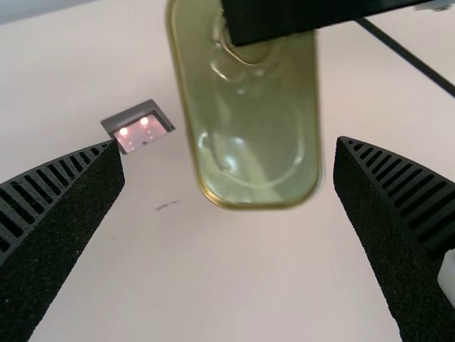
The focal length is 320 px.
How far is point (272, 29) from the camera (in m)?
0.111
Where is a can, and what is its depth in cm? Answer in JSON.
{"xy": [249, 96], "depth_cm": 14.2}
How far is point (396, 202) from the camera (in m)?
0.089
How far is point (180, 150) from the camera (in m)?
0.338
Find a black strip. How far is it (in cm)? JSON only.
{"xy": [389, 41], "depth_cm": 51.1}
